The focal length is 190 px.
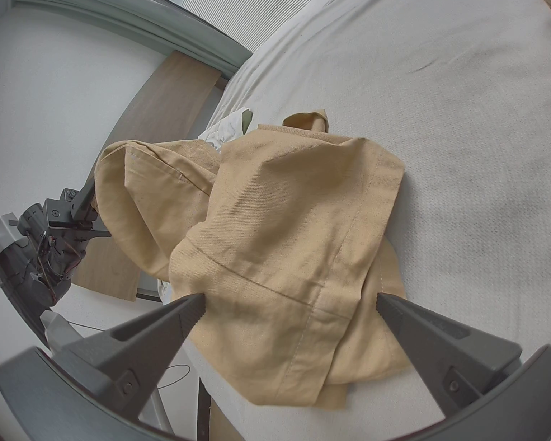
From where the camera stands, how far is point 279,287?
89 millimetres

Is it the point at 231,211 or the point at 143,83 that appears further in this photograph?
the point at 143,83

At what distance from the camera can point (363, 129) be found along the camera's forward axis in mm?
159

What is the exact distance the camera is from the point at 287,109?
0.962 ft

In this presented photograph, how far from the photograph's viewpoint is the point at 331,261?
3.70 inches

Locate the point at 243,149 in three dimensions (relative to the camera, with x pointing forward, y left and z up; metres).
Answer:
(0.129, 0.024, 0.051)

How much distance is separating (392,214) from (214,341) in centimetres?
14.4

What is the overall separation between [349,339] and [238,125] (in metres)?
0.487

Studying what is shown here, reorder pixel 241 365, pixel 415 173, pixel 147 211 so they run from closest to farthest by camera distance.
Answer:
pixel 241 365
pixel 415 173
pixel 147 211

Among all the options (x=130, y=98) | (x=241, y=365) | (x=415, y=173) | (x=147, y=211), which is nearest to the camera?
(x=241, y=365)

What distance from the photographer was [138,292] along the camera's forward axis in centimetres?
75.6

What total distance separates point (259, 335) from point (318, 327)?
31 mm

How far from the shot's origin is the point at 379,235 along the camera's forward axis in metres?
0.094

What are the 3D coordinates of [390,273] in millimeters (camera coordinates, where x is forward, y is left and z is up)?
(102, -71, -35)

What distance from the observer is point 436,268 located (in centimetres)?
9.0

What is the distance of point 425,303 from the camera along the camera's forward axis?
9.0 cm

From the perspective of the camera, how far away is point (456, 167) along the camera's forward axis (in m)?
0.088

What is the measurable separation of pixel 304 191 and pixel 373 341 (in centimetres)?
9.6

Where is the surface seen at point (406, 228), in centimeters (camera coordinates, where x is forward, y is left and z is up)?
(11.2, -9.2, -0.7)

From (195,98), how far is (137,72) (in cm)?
46.0

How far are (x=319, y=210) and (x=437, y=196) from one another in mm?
84

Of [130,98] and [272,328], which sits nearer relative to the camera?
[272,328]

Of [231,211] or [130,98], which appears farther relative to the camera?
[130,98]
